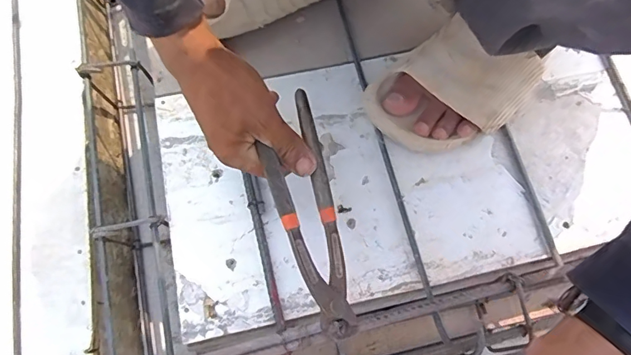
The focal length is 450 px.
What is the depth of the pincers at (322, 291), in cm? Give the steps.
Endpoints: (298, 116), (357, 325)
True size: about 18.4 cm
Size in the image = sqrt((357 - 298)^2 + (325 - 116)^2) = 217 px
Distance = focal length * true size / size in the image = 450 * 18.4 / 217 = 38.2 cm
